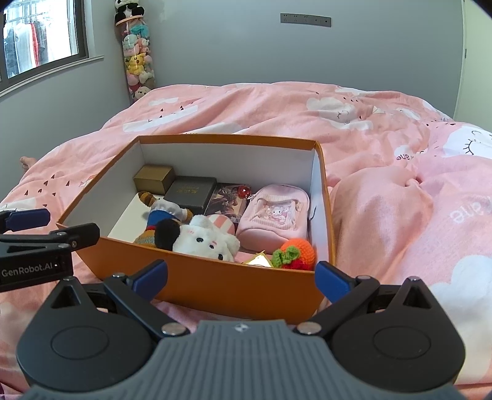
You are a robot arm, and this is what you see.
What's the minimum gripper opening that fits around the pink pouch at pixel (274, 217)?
87mm wide.
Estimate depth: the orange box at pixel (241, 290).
Its depth is about 185mm.
